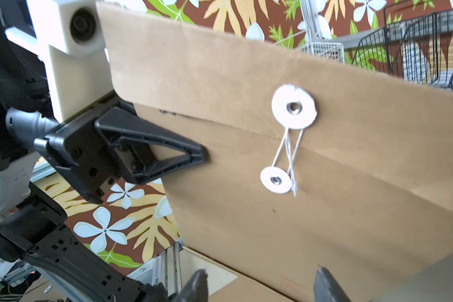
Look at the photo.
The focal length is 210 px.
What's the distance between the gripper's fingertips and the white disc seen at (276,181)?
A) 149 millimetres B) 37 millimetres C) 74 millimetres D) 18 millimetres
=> C)
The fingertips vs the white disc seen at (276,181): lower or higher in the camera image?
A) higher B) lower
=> B)
